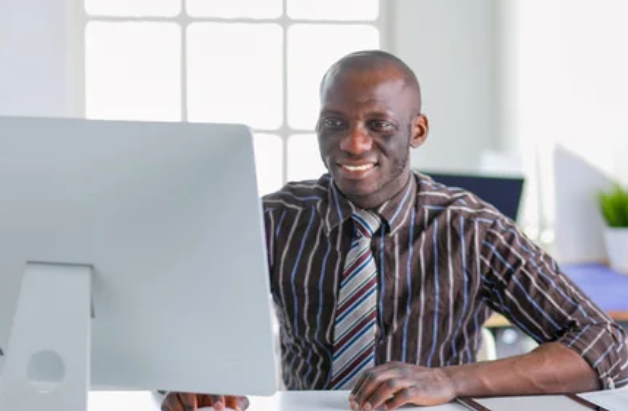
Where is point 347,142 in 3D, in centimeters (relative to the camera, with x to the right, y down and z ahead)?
(6, -11, 225)

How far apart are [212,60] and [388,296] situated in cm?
289

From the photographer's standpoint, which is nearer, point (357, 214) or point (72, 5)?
point (357, 214)

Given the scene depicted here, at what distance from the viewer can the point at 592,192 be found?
13.4ft

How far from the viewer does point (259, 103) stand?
5140 mm

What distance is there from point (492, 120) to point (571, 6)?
28.2 inches

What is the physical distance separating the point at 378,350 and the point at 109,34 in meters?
2.97

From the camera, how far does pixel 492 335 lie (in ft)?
10.5

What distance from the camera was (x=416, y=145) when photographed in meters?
2.41

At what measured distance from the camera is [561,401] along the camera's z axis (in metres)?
2.06

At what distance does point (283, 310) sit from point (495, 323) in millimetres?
911

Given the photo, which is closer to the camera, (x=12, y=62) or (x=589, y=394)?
(x=589, y=394)

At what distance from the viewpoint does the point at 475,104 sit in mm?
5128

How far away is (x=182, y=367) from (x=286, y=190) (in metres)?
0.84

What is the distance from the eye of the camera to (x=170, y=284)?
1.63 metres

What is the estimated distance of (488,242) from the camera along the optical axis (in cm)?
236

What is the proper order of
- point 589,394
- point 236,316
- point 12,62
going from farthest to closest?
point 12,62 > point 589,394 > point 236,316

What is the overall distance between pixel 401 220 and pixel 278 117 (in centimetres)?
283

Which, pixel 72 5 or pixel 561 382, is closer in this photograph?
pixel 561 382

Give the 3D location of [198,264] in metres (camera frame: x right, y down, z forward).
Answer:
(-0.14, 0.07, 1.61)

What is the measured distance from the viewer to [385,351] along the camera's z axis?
2344 mm

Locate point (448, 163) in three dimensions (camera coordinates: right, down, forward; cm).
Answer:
(53, -17, 514)

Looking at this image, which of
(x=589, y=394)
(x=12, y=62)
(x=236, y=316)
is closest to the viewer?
(x=236, y=316)
